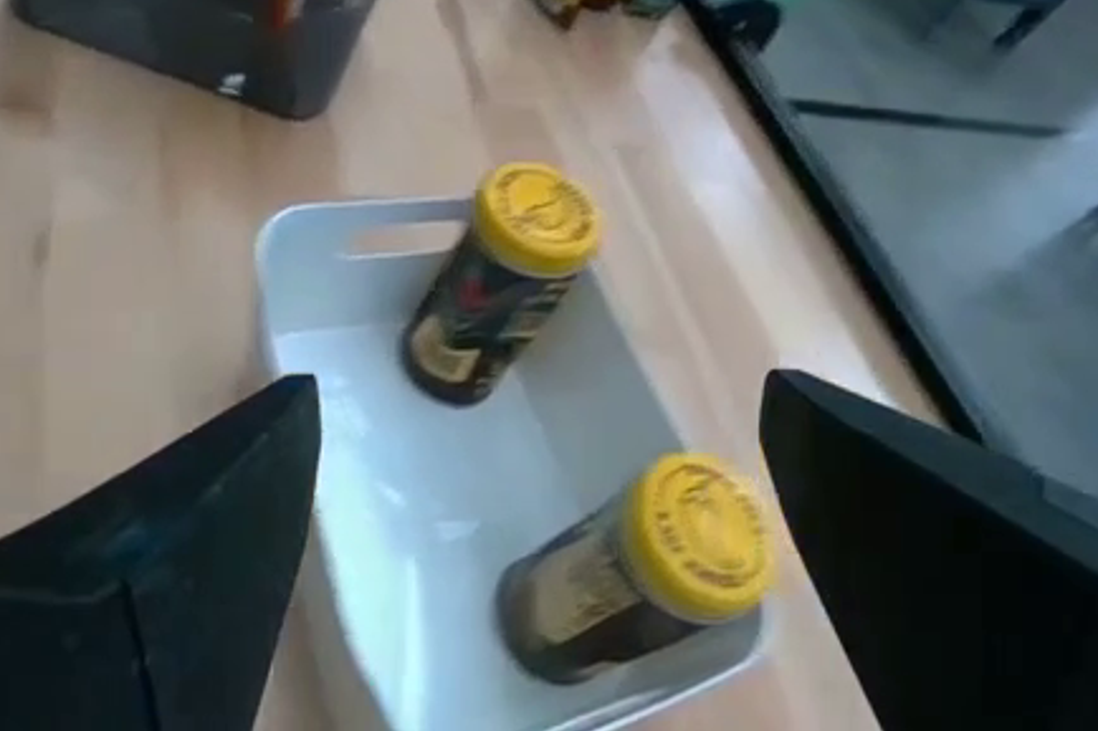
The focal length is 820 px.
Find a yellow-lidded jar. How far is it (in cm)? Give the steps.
Pixel: (653, 570)
Edges: (601, 510), (668, 643)
Span in pixels = √((668 − 601)² + (643 − 510)²) = 149 px
True span ≈ 4.4 cm
Depth = focal length × true span ÷ span in pixels = 820 × 4.4 ÷ 149 = 24.2 cm
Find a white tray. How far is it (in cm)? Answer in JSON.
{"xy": [451, 484], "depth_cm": 34.8}
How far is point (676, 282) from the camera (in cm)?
48.0
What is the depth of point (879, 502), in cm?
8.1
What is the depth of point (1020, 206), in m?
2.562
